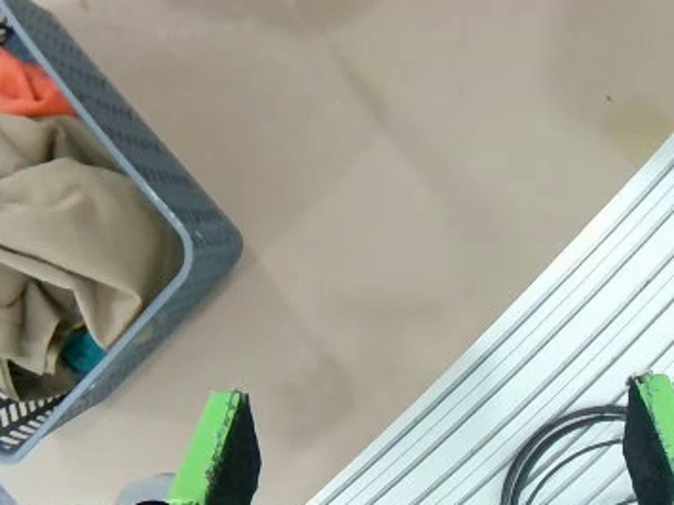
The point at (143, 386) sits 0.531 m from the camera.
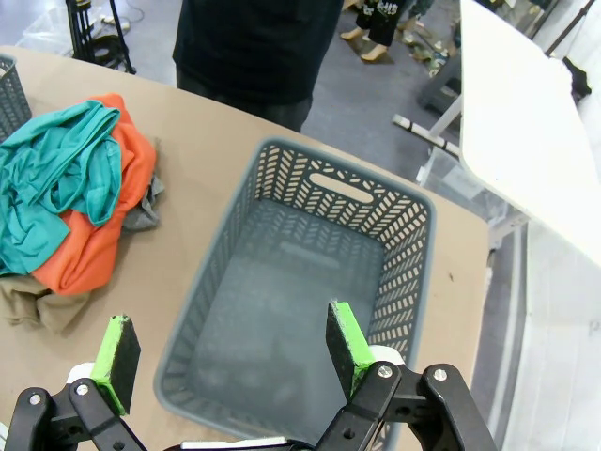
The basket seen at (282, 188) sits 0.449 m from the camera.
